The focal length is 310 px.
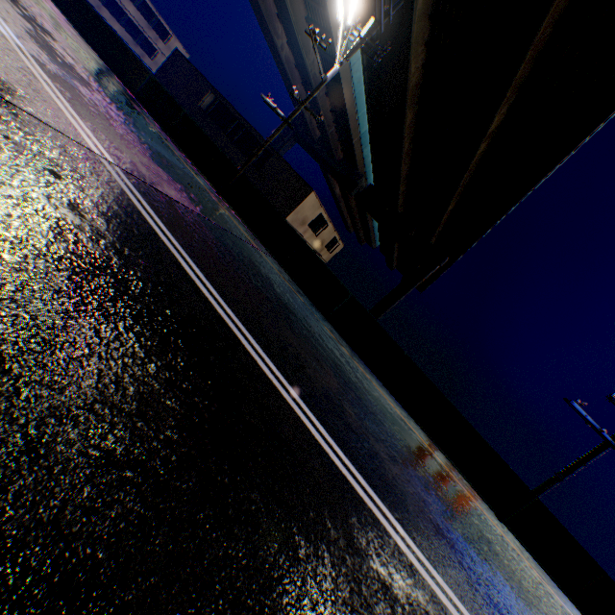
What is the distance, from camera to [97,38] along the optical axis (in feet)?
50.3

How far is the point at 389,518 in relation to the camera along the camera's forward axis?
366 cm

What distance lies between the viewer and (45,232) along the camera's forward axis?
2.49 meters

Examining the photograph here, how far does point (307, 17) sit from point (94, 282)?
34074 mm

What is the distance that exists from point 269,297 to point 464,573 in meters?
5.63

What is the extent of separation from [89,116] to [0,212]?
5.22 meters

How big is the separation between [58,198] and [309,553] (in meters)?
3.83

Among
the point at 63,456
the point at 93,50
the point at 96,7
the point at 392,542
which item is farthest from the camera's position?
the point at 96,7

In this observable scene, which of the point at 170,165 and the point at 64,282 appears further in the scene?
the point at 170,165

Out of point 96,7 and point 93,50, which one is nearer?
point 93,50

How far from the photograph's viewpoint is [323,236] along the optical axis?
31.8 m

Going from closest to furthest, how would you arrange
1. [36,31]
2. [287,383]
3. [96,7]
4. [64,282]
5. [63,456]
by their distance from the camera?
1. [63,456]
2. [64,282]
3. [287,383]
4. [36,31]
5. [96,7]

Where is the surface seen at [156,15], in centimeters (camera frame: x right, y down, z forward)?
(-2110, -4066, 4288)

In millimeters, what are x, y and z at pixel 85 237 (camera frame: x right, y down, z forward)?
(-2080, -651, 2875)

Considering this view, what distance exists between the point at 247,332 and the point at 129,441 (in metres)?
2.64

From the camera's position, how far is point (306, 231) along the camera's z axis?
2783 centimetres

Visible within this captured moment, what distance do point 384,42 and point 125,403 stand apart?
86.3 feet

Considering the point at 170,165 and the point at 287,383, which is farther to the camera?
the point at 170,165

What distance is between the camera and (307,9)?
82.9 feet

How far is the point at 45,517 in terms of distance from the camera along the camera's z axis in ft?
4.05

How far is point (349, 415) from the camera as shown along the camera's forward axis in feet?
17.4

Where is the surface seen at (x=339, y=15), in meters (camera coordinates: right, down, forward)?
(1.12, -10.17, 10.73)

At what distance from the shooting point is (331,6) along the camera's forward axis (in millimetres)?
22984
